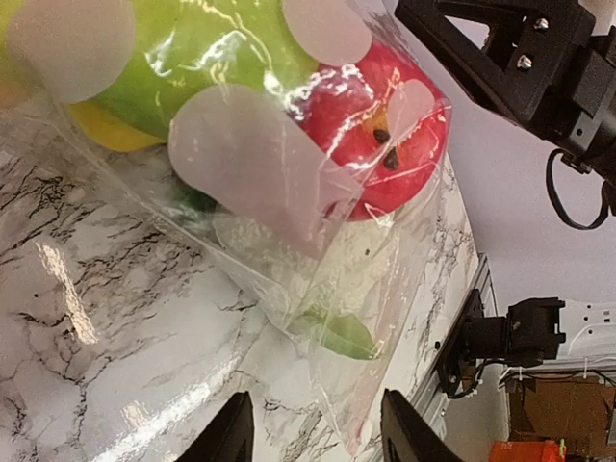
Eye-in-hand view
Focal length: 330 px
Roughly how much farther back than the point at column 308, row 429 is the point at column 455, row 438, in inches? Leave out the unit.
7.1
